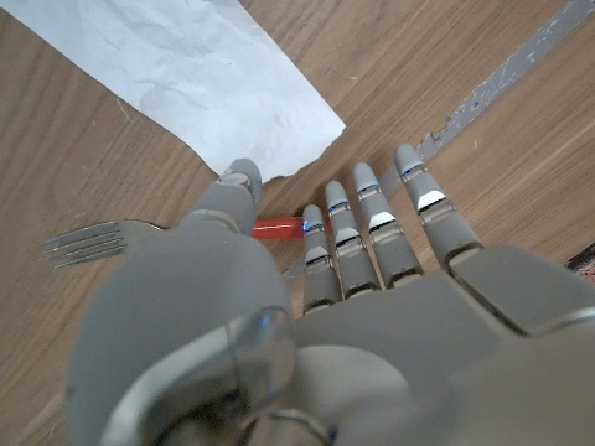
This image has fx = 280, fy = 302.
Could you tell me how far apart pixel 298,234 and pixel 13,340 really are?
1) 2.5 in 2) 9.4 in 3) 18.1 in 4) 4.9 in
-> 2)
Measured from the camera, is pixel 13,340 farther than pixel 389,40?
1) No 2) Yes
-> 2)
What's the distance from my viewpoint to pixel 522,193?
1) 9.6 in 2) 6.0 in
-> 1)
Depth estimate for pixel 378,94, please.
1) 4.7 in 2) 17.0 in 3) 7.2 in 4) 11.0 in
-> 3)
